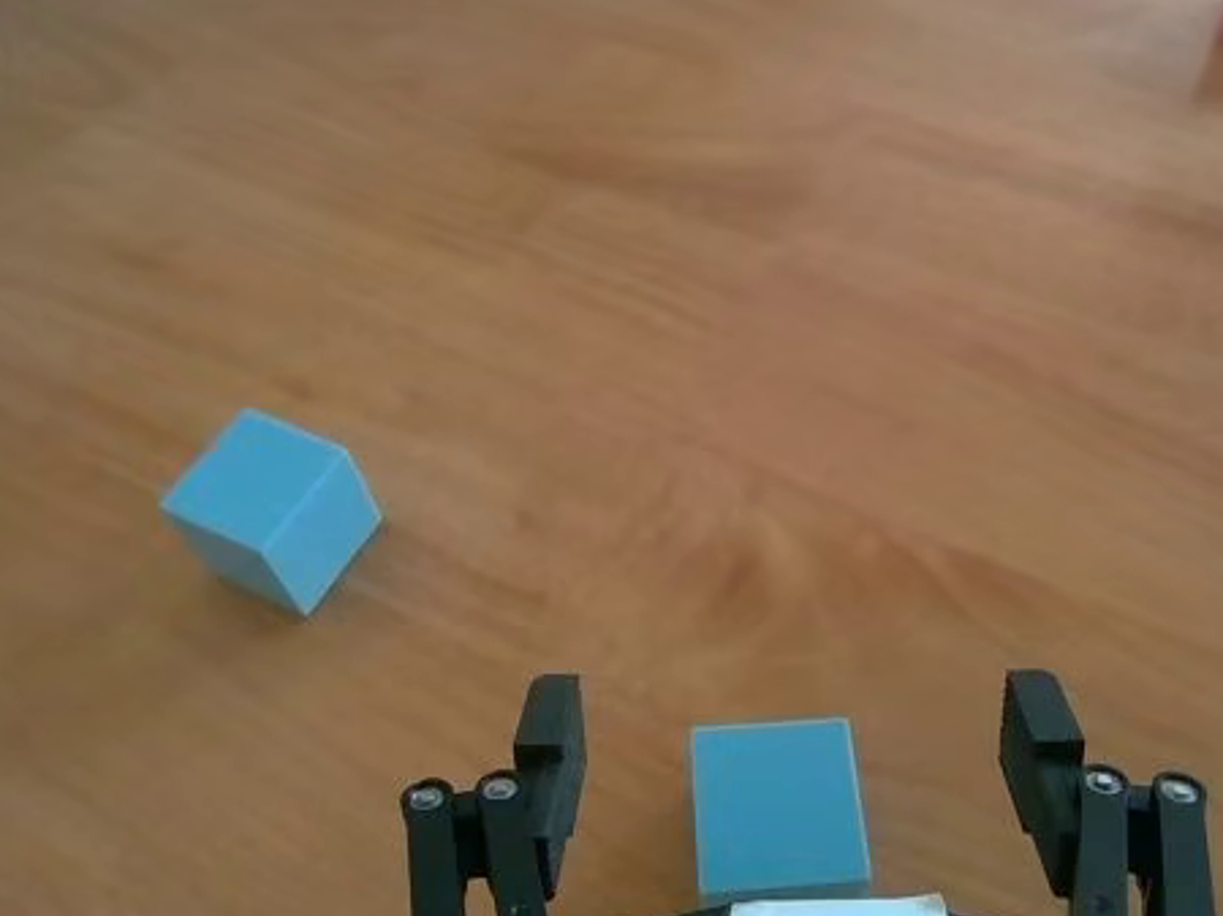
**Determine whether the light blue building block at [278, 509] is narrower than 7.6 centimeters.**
Yes.

